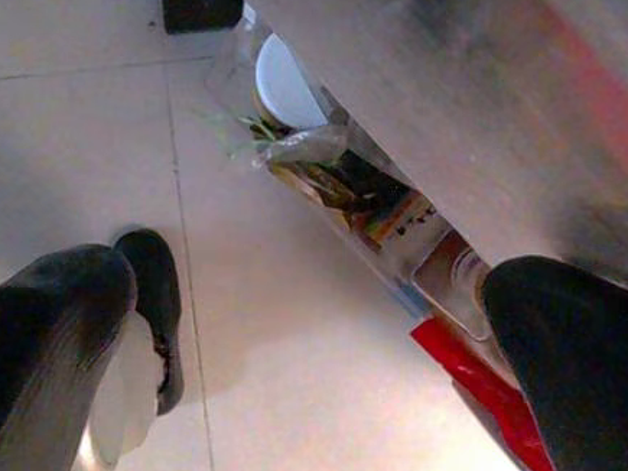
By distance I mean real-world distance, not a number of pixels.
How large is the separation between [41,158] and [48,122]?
38mm

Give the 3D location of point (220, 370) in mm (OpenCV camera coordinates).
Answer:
(-100, 142, 618)

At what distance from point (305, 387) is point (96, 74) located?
390 millimetres

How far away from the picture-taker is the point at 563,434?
8.3 cm

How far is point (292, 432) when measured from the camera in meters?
0.63

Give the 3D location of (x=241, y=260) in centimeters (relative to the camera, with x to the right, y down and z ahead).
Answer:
(-7.6, 2.6, 61.2)

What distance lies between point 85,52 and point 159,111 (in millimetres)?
93

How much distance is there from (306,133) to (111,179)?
0.27 meters

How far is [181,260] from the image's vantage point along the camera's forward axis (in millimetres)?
605

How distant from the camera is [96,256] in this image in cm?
9.1

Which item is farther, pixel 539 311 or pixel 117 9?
pixel 117 9

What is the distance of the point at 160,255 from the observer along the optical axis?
0.60 metres

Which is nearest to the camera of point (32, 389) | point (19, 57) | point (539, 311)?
point (32, 389)

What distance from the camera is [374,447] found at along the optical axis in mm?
643

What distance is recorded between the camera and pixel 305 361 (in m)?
0.63

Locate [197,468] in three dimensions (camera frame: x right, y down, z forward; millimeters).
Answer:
(-124, 246, 620)

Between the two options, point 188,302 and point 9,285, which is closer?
point 9,285

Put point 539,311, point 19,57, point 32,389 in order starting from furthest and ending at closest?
point 19,57 > point 539,311 > point 32,389

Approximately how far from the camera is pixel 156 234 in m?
0.60

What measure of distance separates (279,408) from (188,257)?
18.6cm

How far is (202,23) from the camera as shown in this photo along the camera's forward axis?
0.57m

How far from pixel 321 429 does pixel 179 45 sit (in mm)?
427

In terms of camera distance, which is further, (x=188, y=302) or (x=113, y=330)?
(x=188, y=302)
